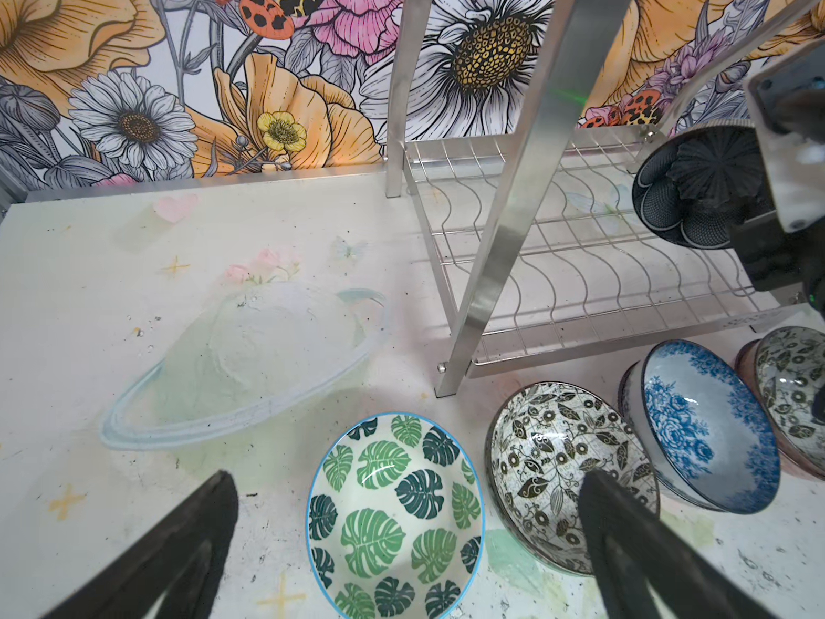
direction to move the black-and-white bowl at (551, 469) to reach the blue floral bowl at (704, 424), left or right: right
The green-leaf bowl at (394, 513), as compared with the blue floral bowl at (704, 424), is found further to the left in the image.
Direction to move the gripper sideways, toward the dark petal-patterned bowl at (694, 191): right.
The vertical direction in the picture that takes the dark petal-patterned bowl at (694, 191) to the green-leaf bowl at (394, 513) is down.
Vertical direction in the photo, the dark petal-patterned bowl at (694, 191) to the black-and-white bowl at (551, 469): down.
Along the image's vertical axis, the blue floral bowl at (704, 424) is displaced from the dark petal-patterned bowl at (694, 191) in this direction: down.
